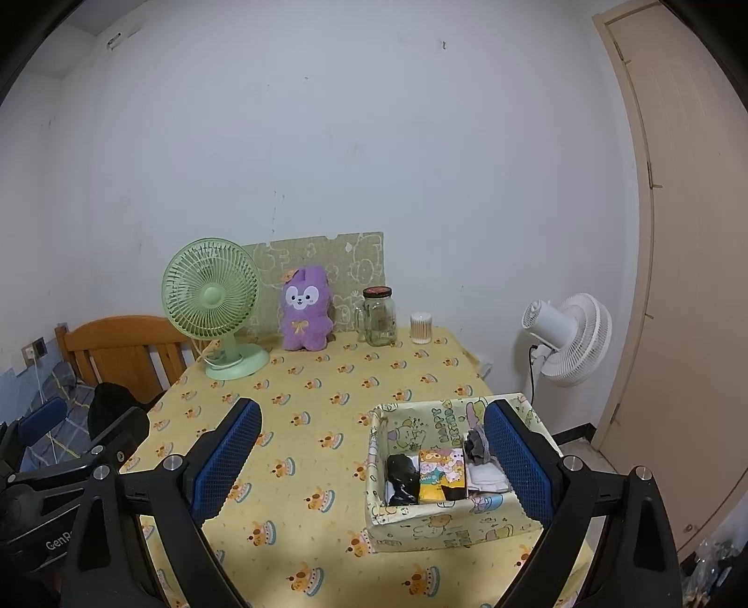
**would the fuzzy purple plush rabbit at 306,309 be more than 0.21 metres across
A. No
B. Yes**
A

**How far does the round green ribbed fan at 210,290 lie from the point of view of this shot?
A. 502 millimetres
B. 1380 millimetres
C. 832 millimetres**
A

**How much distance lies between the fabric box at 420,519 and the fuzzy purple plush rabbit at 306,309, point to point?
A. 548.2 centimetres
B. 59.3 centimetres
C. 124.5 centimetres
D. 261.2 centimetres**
B

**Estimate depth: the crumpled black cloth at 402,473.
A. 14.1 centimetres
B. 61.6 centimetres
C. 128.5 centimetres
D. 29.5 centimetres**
D

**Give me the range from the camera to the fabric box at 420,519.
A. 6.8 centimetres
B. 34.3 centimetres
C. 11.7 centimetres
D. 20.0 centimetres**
D

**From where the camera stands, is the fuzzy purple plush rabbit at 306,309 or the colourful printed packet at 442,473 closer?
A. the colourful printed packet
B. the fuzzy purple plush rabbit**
A

